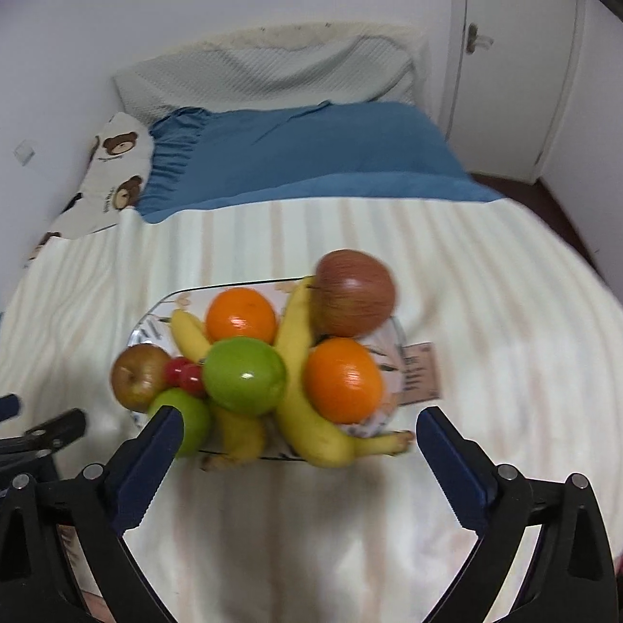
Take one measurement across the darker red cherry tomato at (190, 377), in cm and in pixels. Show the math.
Actual size ≈ 2.5 cm
Edge pixels: (188, 363), (193, 396)
Apparent size = √((193 - 188)² + (396 - 363)²) = 33 px
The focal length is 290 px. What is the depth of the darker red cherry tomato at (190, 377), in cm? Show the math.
Depth = focal length · actual size / apparent size = 290 · 2.5 / 33 = 22.0 cm
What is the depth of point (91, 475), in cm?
6.1
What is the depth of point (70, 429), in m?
0.119
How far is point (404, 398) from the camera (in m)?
0.202
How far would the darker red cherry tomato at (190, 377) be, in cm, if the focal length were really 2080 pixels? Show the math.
Depth = focal length · actual size / apparent size = 2080 · 2.5 / 33 = 157.6 cm
